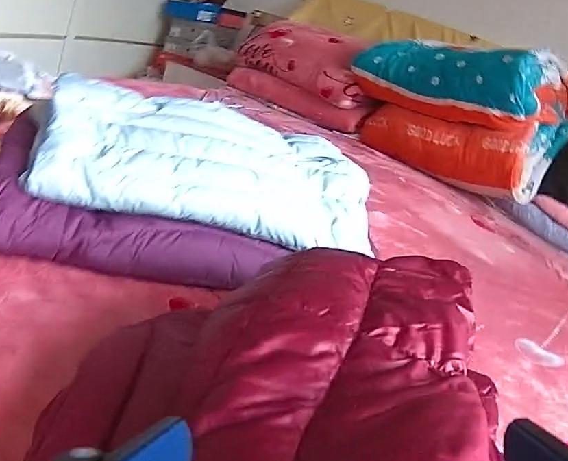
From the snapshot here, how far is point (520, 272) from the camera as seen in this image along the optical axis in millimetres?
1024

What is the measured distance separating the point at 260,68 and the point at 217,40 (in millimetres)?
621

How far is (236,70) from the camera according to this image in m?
1.95

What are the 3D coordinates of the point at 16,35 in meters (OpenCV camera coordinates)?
(-1.220, -0.908, 1.963)

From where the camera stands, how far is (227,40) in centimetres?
235.6

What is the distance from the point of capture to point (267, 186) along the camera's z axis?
54.8 cm

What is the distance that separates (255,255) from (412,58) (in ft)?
3.79

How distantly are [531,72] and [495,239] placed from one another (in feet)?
1.55

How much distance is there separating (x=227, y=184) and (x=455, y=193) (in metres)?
1.05

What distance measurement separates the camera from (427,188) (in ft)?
4.51

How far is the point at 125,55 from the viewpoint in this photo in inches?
98.06

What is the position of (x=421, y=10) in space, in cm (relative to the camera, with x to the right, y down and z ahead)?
(54.8, -95.7, 198.6)

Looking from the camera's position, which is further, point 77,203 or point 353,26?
point 353,26

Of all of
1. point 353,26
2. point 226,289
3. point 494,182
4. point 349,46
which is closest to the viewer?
point 226,289

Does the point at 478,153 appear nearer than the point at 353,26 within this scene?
Yes

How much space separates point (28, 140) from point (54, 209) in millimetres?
111

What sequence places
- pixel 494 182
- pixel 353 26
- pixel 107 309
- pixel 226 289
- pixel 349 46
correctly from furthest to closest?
pixel 353 26 > pixel 349 46 > pixel 494 182 > pixel 226 289 > pixel 107 309

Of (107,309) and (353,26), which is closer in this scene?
(107,309)

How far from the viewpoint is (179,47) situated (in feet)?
8.03

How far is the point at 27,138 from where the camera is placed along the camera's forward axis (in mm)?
529

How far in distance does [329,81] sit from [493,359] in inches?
49.28

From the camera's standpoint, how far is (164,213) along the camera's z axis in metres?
0.51

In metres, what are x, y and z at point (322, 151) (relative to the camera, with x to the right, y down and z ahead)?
(0.049, -0.105, 0.676)
